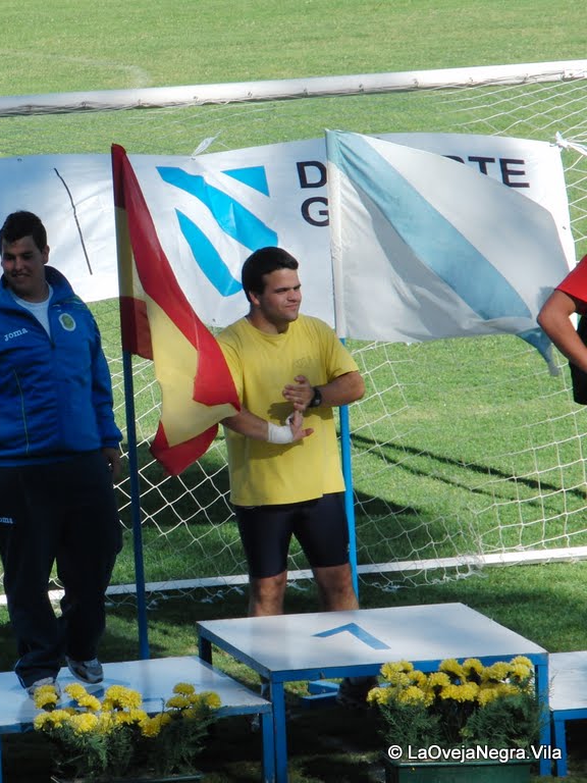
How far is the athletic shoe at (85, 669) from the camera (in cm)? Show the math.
Edges: (67, 668), (102, 668)
True size parallel to the image plane ≈ 12.9 cm
Apparent size = 102 - 67 = 35 px
Focal length ≈ 6440 px
Distance from the camera = focal length · true size / apparent size = 6440 · 12.9 / 35 = 2373.6 cm
